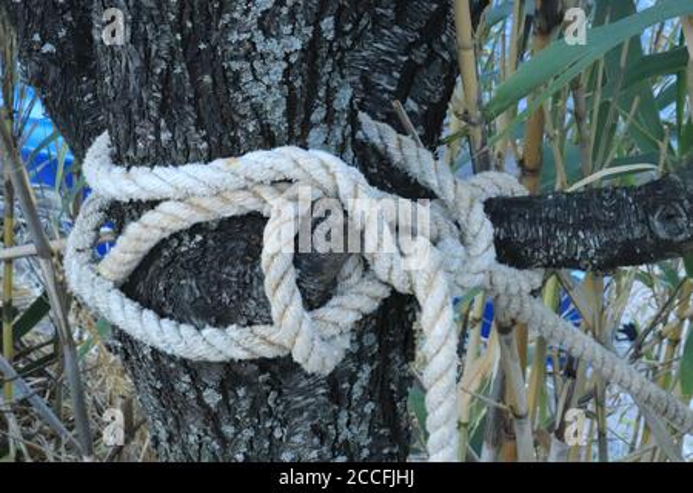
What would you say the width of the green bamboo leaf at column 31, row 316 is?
0.7 inches

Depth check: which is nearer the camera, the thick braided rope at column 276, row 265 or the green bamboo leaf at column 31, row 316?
the thick braided rope

